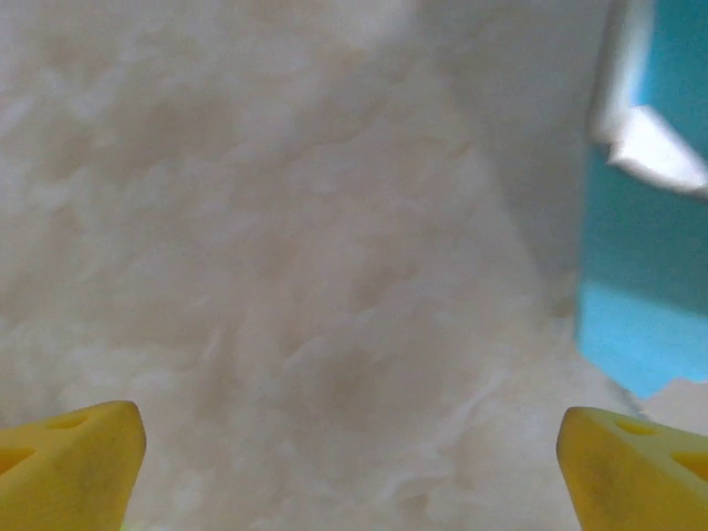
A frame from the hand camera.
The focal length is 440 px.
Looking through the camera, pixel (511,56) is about 18.5cm away.
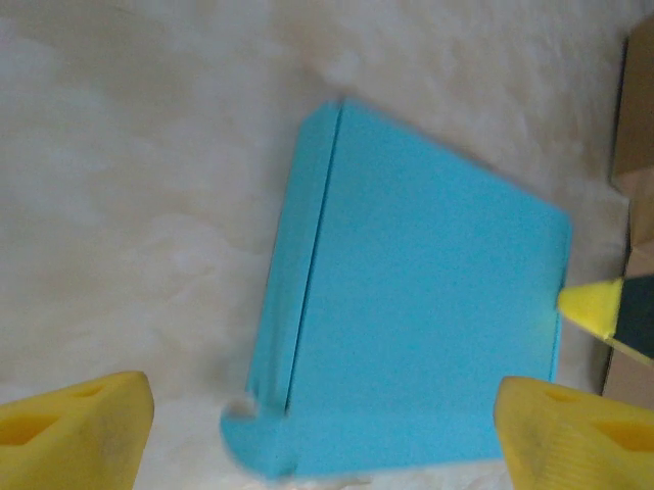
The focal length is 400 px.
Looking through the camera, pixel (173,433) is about 16.1cm away.
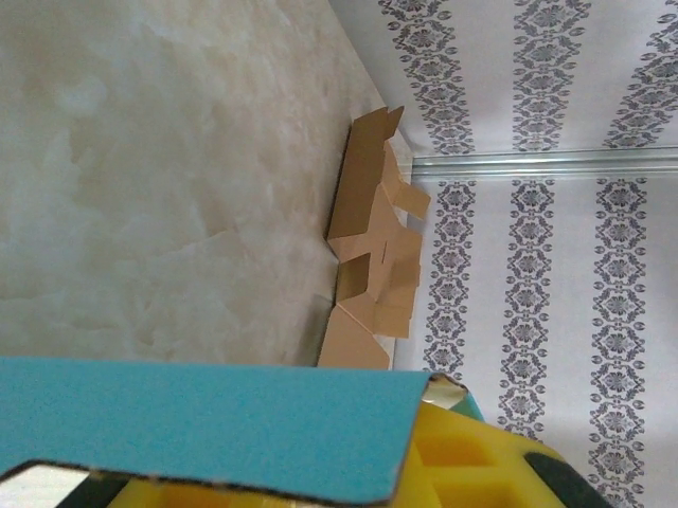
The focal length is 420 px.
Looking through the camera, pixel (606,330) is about 65.4cm away.
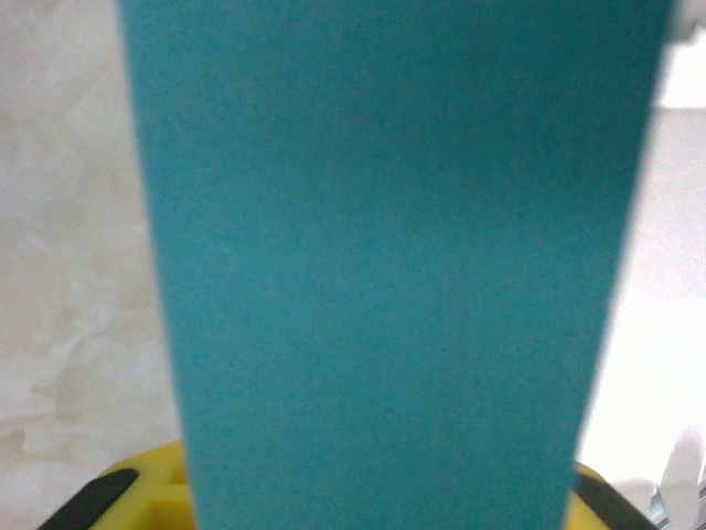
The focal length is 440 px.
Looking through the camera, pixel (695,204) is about 18.8cm away.
